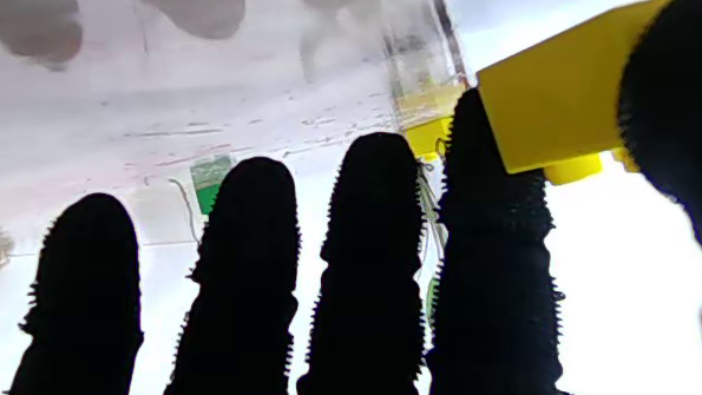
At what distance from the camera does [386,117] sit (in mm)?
284

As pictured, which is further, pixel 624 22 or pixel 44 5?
pixel 624 22

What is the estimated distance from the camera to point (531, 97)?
10.7 centimetres

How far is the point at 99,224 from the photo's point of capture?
122 millimetres

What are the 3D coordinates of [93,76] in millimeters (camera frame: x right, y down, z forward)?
(-35, -17, 86)

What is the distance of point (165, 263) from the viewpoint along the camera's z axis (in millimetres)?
648

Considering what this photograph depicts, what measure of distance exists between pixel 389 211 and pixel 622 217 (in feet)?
3.597

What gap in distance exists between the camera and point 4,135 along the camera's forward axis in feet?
0.358

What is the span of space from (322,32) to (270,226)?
38 millimetres

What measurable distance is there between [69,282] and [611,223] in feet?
3.663

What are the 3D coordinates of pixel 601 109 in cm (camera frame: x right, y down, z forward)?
(3.7, -1.3, 9.6)

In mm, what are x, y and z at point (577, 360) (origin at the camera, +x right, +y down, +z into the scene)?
(383, 274, 1117)

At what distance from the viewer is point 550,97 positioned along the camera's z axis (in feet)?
0.340

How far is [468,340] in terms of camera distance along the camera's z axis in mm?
112

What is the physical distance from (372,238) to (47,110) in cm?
5.9

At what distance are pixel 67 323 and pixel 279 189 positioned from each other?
0.045 meters

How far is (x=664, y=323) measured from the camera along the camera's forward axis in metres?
1.098

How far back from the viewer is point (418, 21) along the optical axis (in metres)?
0.108
